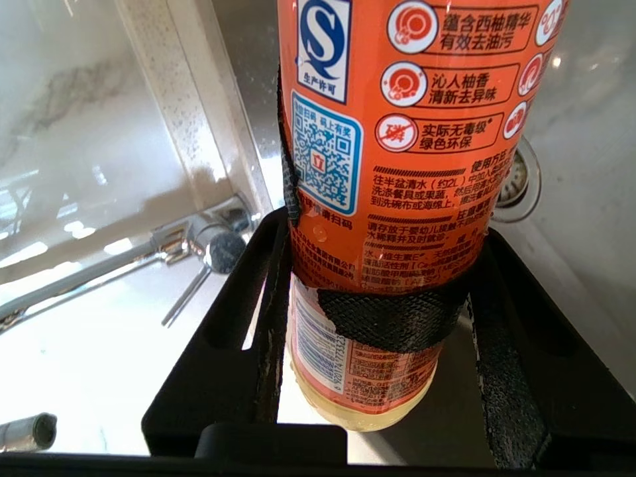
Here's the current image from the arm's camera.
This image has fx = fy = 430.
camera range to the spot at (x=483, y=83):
75 millimeters
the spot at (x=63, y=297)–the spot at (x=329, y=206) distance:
425 millimeters
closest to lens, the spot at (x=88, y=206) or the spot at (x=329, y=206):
The spot at (x=329, y=206)
